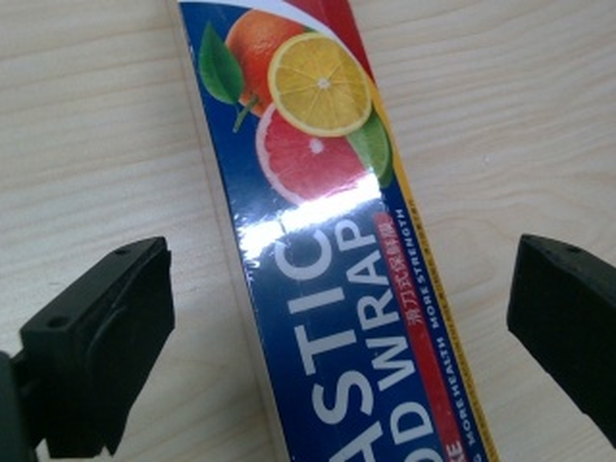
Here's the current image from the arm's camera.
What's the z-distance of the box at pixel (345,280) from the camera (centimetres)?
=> The camera is 10.1 cm from the box at pixel (345,280).
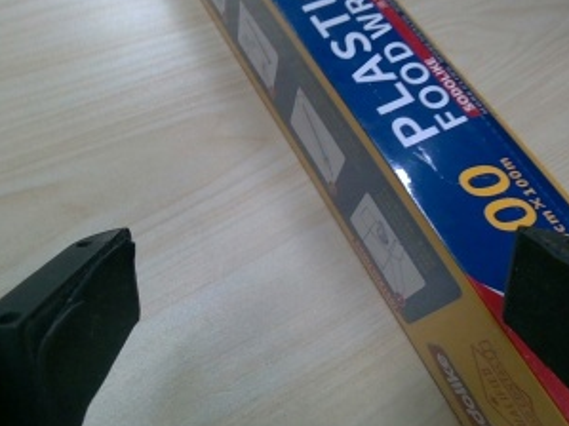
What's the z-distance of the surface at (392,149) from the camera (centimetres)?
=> The camera is 12.8 cm from the surface at (392,149).
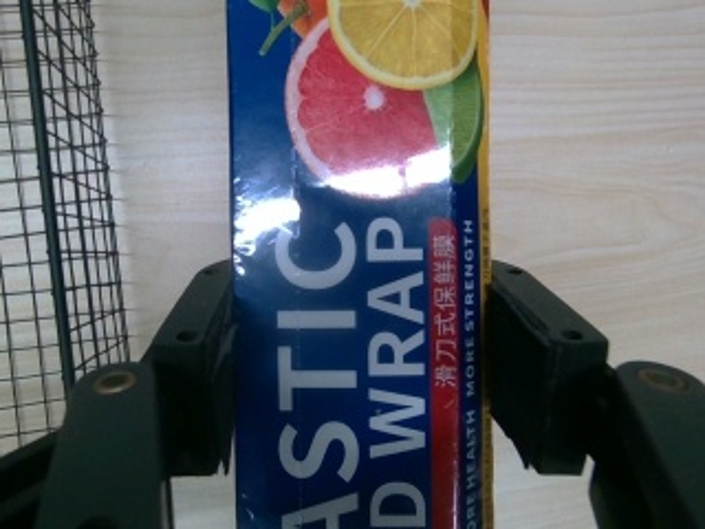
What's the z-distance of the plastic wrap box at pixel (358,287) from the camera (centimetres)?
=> The camera is 7.3 cm from the plastic wrap box at pixel (358,287).
